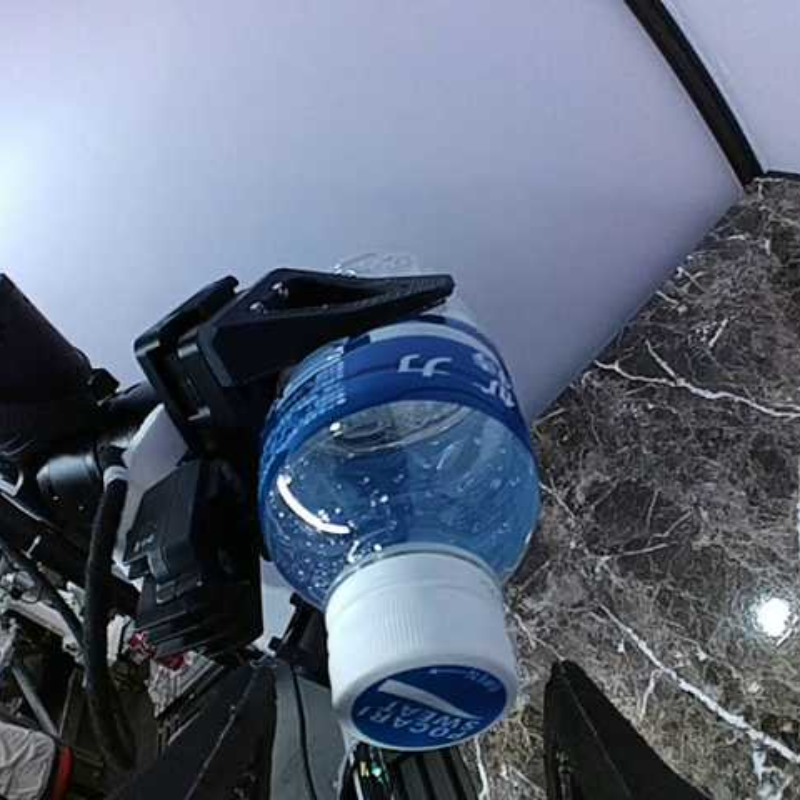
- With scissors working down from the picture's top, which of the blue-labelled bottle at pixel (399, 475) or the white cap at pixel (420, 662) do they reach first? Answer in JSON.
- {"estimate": "the blue-labelled bottle"}
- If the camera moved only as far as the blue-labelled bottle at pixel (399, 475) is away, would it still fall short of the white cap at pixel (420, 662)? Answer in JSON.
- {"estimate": "no"}
